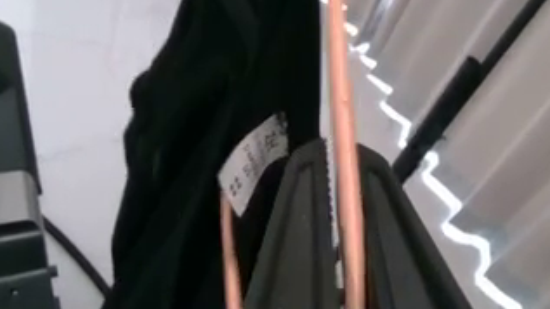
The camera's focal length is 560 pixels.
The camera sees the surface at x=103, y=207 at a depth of 1.35 m.
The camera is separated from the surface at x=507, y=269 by 1.62 m.
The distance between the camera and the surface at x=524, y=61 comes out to 1.62 m.
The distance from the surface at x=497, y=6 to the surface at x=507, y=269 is 0.80 m.
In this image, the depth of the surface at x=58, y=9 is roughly 1.78 m.
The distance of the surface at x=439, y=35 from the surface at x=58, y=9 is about 1.26 m.
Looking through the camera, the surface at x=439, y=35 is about 1.93 m away.
